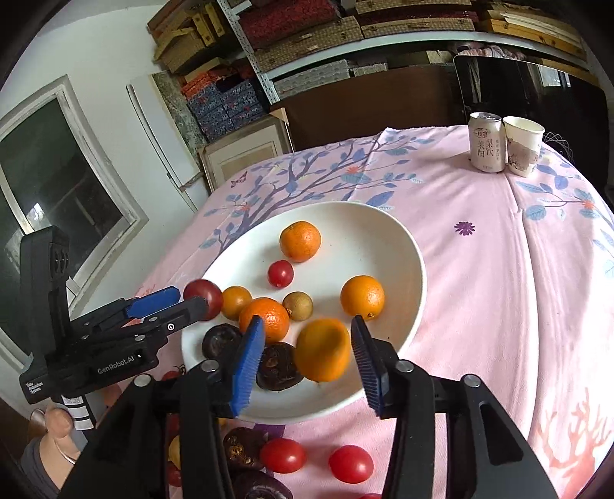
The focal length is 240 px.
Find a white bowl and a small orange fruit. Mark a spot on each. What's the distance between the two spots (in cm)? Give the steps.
White bowl: pixel (363, 240), depth ~ 25.4 cm
Small orange fruit: pixel (273, 314), depth ~ 18.8 cm
Offset across the image ~ 11.1 cm
Depth offset = 25.4 - 18.8 = 6.6 cm
Total distance = sqrt(offset across the image**2 + depth offset**2) = sqrt(11.1**2 + 6.6**2) = 12.9 cm
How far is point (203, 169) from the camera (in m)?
1.42
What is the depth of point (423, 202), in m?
0.29
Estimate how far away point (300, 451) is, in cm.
12.7
